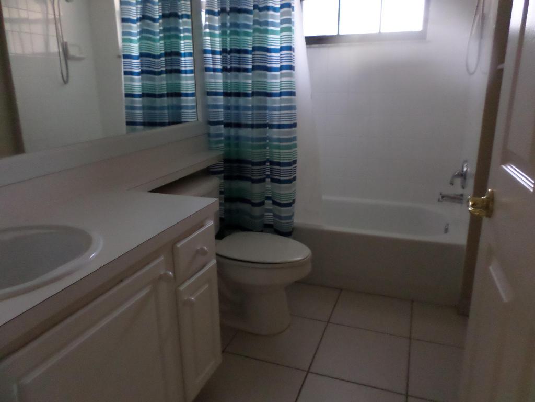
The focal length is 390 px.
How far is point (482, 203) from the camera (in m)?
0.89
